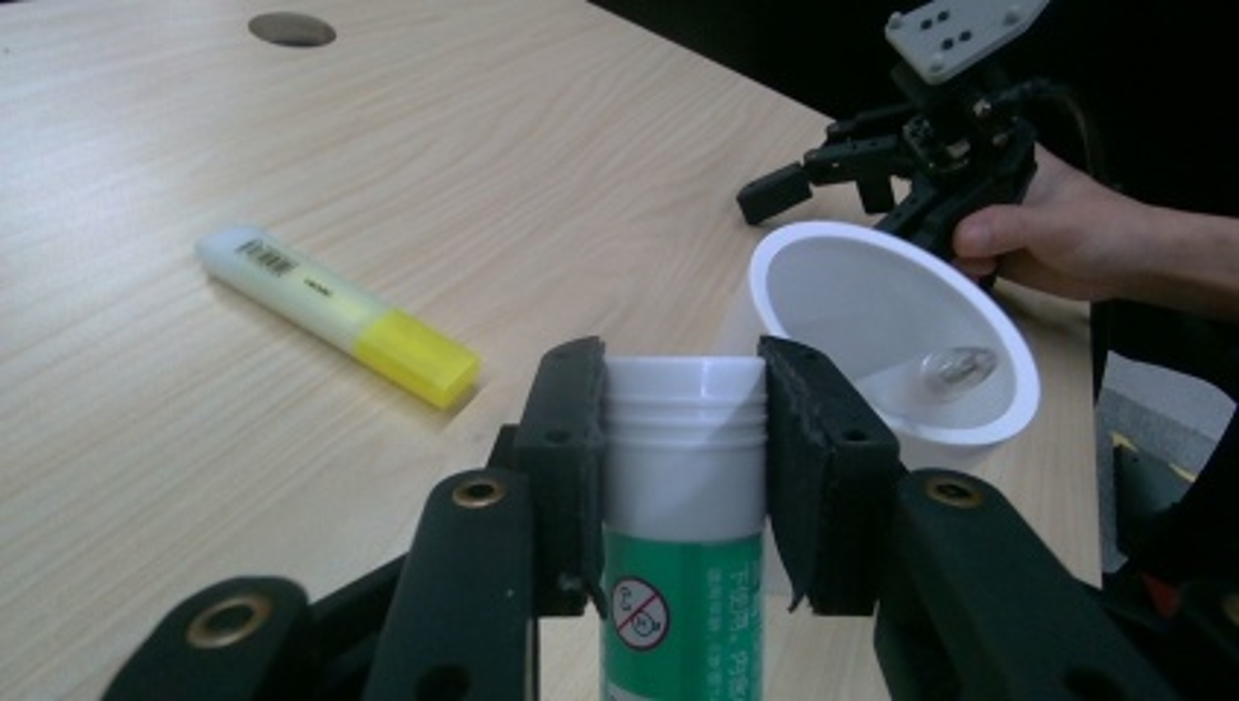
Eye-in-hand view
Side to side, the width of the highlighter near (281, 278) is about 2.3 centimeters.
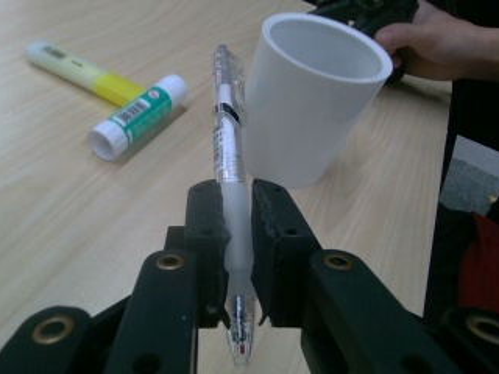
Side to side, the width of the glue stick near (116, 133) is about 2.1 centimeters.
